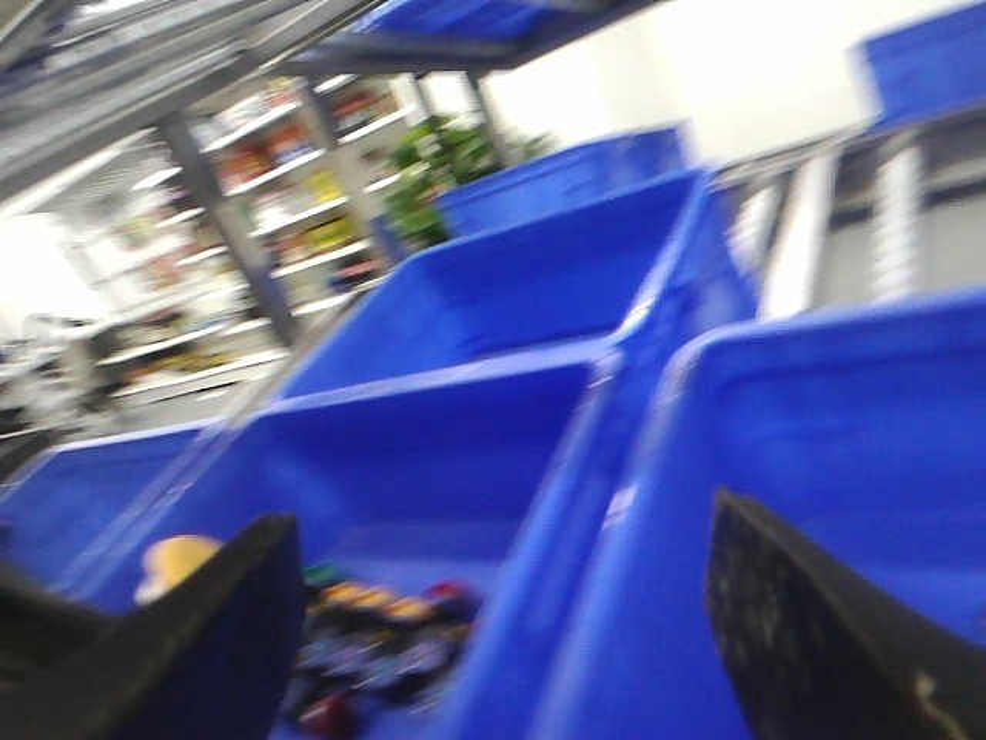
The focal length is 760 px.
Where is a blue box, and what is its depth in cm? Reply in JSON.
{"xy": [593, 273], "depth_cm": 85.7}
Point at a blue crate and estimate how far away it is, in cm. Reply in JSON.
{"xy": [570, 178], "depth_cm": 152.9}
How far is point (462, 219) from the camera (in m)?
1.71
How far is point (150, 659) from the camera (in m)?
0.08
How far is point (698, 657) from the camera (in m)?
0.39
